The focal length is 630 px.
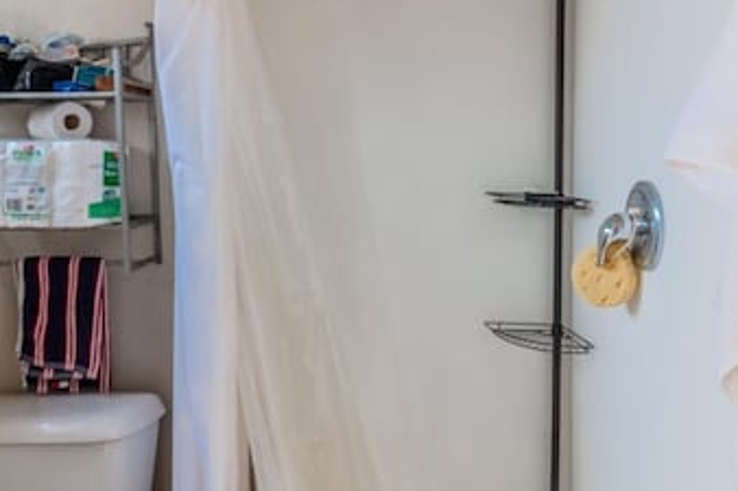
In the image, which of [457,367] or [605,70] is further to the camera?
[457,367]

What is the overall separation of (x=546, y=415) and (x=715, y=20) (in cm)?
107

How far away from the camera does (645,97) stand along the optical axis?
3.53 feet

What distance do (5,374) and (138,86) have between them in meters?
0.85

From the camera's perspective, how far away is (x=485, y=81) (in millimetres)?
1512

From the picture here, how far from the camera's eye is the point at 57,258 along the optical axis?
158 cm

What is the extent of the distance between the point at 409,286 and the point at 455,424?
14.6 inches

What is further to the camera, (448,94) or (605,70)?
(448,94)

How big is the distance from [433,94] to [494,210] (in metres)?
0.32

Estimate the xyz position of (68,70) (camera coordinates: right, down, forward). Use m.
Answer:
(-0.72, -0.42, 1.47)

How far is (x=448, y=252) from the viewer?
1.57 m

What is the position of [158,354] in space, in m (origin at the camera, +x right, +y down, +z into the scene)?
(-0.56, 0.28, 1.67)

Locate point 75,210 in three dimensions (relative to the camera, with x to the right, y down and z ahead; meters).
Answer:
(-0.68, -0.08, 1.43)

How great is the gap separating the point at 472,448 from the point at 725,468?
833 mm

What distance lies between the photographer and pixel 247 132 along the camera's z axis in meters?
1.39

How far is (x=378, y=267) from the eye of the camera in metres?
1.58

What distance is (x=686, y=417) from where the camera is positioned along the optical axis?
96 centimetres

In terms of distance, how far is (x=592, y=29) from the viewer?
135 centimetres

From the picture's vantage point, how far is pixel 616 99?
1.22 meters

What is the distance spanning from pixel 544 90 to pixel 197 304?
958 millimetres
